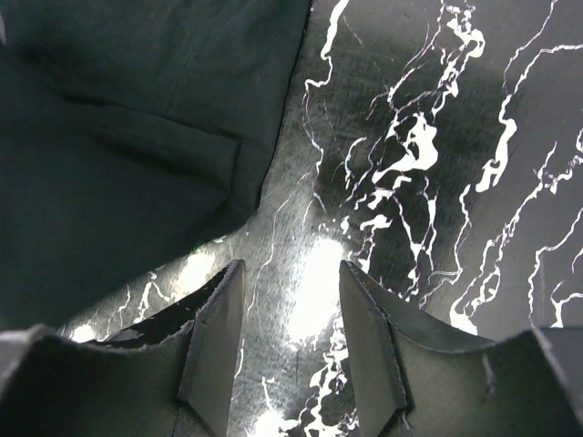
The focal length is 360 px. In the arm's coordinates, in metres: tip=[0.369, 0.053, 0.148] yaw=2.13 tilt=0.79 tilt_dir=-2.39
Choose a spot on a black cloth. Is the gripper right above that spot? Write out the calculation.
Black cloth: at (142, 105)
Where the gripper would land: (326, 229)
Gap right in the picture: about -0.142 m
Gap up in the picture: about 0.099 m
Picture right, in the arm's axes = (cos(yaw), sin(yaw)) = (cos(2.13), sin(2.13)) = (-0.531, 0.848)
Picture up, in the arm's axes = (-sin(yaw), cos(yaw)) = (-0.848, -0.531)
Move = gap right * picture right + gap up * picture up = -0.142 * (-0.531, 0.848) + 0.099 * (-0.848, -0.531) = (-0.009, -0.173) m
New position = tip + move = (0.369, 0.053) + (-0.009, -0.173) = (0.360, -0.120) m
Distance to move = sqrt((-0.009)^2 + (-0.173)^2) = 0.173 m
Lined up (within 0.02 m)? 0.173 >= 0.02, so no
